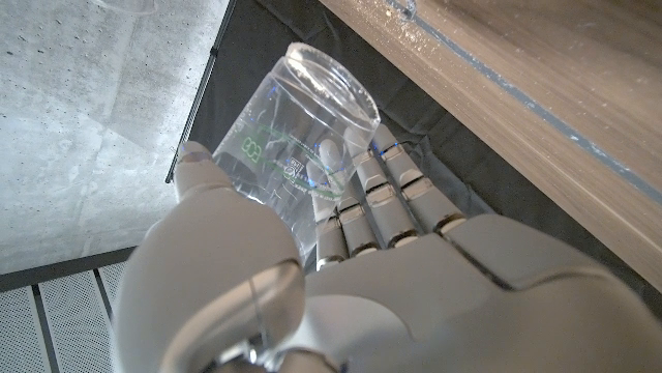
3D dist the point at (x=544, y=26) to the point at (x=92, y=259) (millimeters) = 1817
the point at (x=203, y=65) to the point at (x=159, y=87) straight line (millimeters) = 183
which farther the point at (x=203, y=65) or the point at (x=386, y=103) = point at (x=203, y=65)
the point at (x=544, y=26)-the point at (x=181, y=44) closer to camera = point at (x=544, y=26)
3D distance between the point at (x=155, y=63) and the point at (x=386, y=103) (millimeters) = 858
